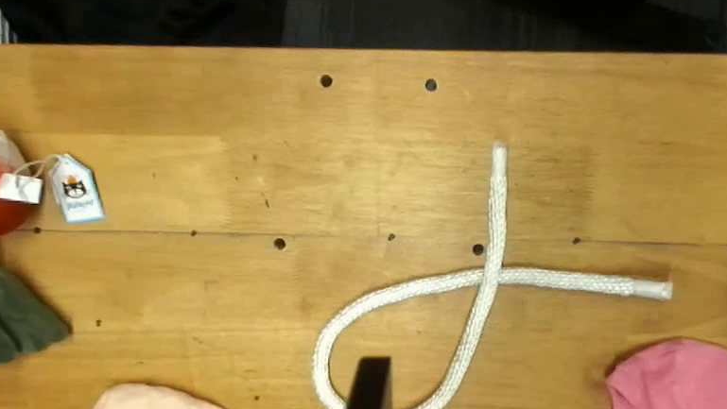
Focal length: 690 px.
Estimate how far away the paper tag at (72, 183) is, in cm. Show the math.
Actual span ≈ 5.5 cm
Edge pixels: (63, 154), (84, 222)
Span in pixels = √((84 − 63)² + (222 − 154)²) = 71 px
Distance = focal length × actual span ÷ span in pixels = 690 × 5.5 ÷ 71 = 53.5 cm
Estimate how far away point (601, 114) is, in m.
0.534
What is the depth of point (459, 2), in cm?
140.3
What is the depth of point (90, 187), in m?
0.559
